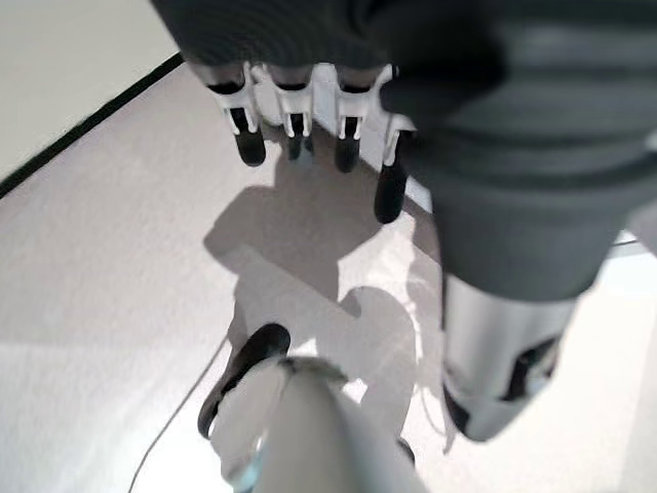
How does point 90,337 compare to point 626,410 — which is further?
point 626,410

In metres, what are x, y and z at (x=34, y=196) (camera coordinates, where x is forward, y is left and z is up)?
(0.529, 0.472, 0.115)

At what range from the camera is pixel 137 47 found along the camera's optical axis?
1.825 feet

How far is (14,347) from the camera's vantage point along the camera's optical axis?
0.483m

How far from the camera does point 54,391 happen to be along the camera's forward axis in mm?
484

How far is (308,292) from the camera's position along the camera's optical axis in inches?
24.43

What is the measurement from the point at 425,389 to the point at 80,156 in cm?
77.2

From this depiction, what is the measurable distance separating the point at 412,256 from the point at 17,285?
0.701 metres

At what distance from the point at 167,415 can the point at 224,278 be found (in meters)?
0.242

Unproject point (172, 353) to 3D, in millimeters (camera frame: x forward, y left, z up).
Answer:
(539, 252, -146)

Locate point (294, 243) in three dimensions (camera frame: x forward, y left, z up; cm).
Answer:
(62.9, 5.5, 4.8)

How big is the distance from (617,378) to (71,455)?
45.27 inches

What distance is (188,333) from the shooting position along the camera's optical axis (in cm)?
55.2

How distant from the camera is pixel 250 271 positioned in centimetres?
59.9

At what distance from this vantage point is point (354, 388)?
61.3 centimetres

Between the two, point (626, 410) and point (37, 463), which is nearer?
point (37, 463)

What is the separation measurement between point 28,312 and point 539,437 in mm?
1000

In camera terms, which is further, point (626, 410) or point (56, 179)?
point (626, 410)

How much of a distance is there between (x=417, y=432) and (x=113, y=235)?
669mm

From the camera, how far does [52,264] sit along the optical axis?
0.518m

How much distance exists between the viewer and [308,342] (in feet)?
1.978
